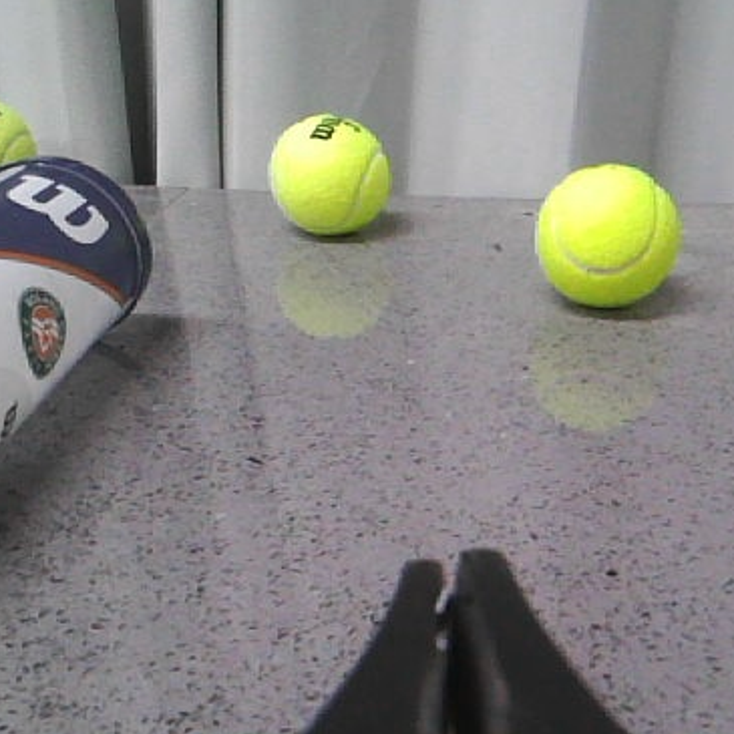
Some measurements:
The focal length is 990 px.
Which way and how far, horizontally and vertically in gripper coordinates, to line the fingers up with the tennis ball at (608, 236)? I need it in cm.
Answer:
6.4 cm to the right, then 3.3 cm down
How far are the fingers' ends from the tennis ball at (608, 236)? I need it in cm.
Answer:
34.4 cm
